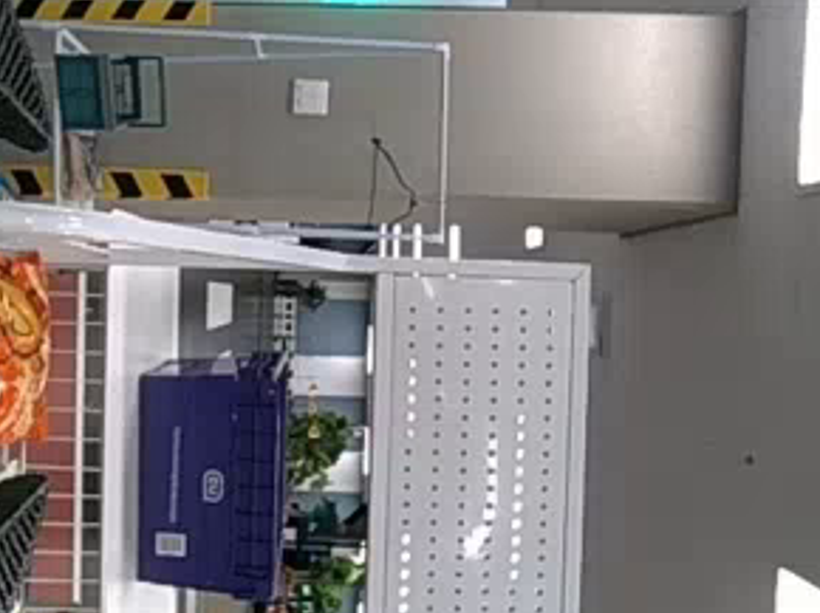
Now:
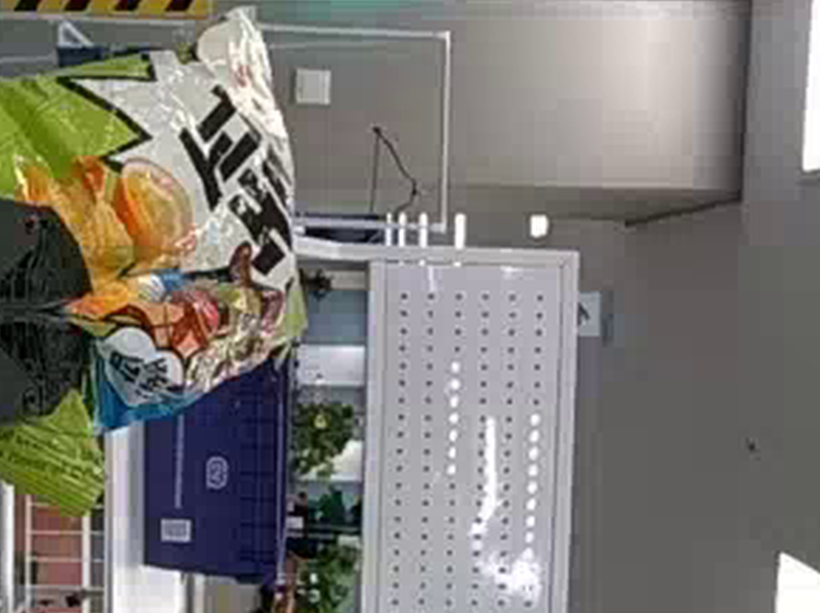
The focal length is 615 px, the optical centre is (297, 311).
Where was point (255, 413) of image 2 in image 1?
[253, 425]
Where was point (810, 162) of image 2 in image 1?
[806, 175]
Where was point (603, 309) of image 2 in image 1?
[599, 320]
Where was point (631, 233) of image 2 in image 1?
[628, 244]
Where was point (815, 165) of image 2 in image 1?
[812, 178]
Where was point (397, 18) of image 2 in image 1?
[395, 29]
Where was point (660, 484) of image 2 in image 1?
[657, 497]
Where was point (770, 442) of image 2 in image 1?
[768, 455]
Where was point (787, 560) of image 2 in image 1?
[785, 576]
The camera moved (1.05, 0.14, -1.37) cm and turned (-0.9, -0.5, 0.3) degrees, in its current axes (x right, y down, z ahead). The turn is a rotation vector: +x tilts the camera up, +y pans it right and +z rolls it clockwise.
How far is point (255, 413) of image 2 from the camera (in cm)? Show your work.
In image 1: (253, 425)
Lens distortion: small
Corrected for the turn = (253, 425) rotated by (0.9, 0.5, -0.3) degrees = (259, 415)
Parallax in x = 259 - 255 = 4 px, too small to triangulate
Depth by eye ≈ 139.1 cm
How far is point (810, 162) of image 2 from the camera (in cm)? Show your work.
In image 1: (806, 175)
Lens distortion: small
Corrected for the turn = (806, 175) rotated by (0.9, 0.5, -0.3) degrees = (816, 161)
Parallax in x = 816 - 810 = 6 px, too small to triangulate
Depth by eye ≈ 182.0 cm
